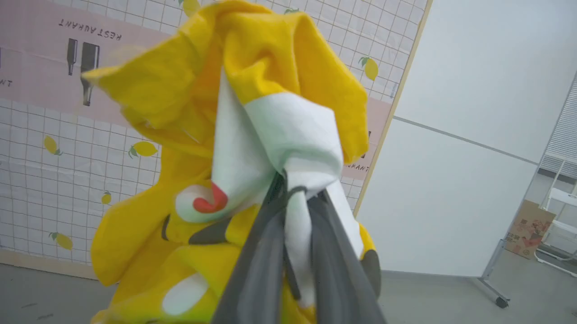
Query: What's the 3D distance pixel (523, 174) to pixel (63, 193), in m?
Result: 2.117 meters
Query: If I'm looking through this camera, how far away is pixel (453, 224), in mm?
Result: 1193 millimeters
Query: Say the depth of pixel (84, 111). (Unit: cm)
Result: 63.3 centimeters
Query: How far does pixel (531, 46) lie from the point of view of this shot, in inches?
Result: 37.7 inches
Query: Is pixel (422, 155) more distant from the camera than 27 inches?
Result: yes
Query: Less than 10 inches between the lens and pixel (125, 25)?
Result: no
